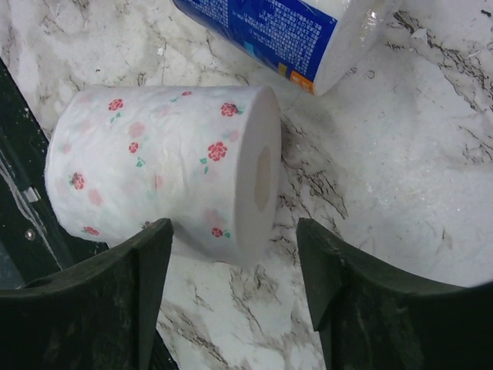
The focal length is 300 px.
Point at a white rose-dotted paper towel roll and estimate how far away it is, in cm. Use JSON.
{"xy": [162, 169], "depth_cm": 14.7}
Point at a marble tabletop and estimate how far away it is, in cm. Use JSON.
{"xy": [400, 154], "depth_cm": 20.6}
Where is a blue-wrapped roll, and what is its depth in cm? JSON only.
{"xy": [269, 31], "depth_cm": 14.2}
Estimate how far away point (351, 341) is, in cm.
7.8
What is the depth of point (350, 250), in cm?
10.0
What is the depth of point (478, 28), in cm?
18.4
